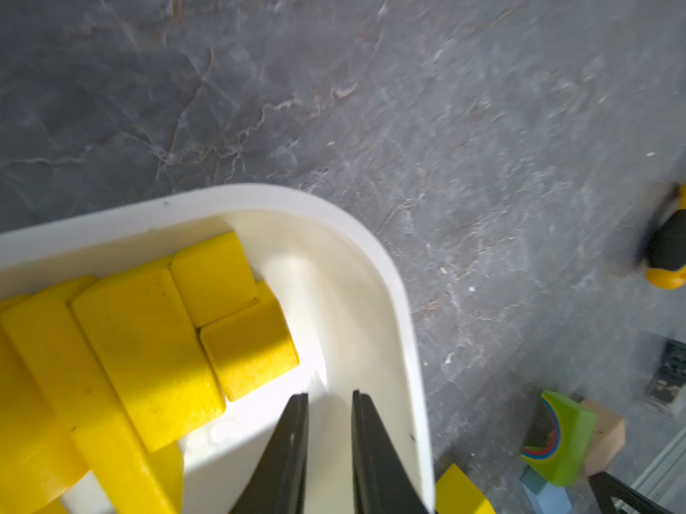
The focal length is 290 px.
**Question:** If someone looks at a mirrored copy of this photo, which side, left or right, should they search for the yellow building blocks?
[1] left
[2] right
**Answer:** 2

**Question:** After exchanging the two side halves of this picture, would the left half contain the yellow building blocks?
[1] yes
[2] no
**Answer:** 2

